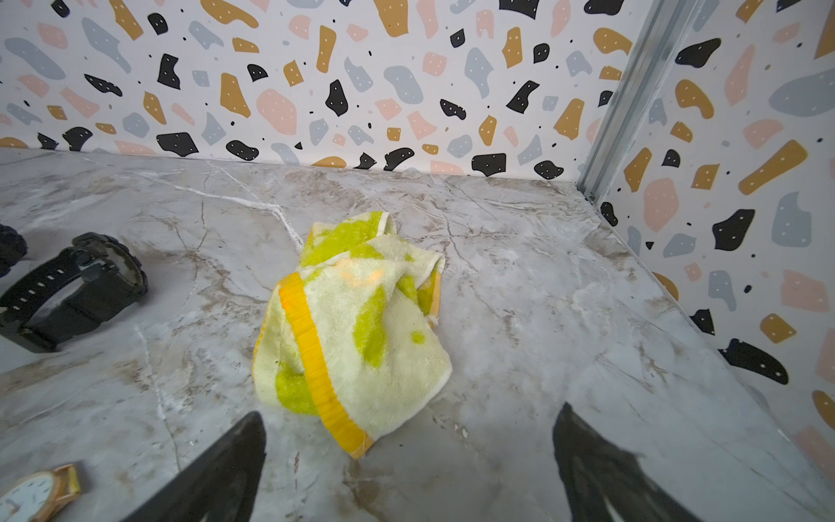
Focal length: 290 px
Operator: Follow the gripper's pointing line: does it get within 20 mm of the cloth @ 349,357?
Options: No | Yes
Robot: No
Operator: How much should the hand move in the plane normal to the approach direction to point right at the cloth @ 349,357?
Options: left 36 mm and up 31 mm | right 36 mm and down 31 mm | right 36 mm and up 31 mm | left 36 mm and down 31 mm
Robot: left 36 mm and down 31 mm
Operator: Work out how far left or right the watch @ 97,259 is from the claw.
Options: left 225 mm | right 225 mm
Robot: left 225 mm
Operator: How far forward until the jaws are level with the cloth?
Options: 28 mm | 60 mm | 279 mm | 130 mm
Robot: 60 mm
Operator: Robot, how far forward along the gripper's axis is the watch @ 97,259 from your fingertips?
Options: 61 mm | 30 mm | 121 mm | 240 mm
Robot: 121 mm
